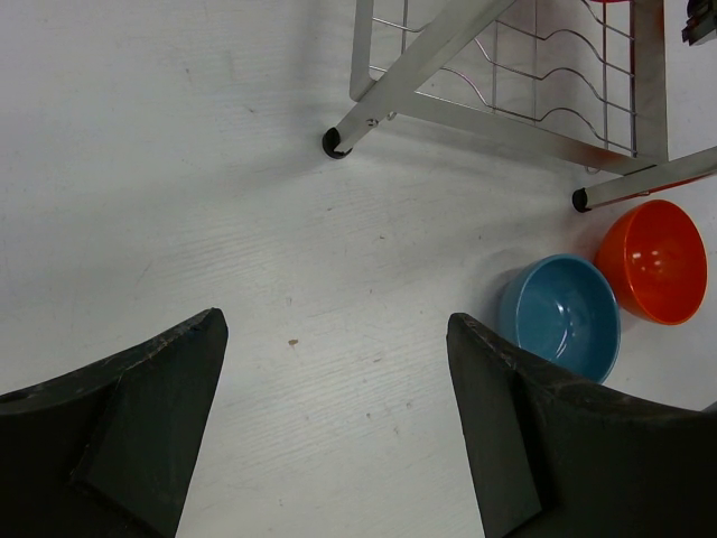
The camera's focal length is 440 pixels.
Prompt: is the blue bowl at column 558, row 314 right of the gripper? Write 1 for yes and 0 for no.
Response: 1

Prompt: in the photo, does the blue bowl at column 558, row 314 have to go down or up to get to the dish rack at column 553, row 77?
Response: up

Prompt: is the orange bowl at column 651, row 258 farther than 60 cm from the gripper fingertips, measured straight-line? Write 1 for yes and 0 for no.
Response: 0

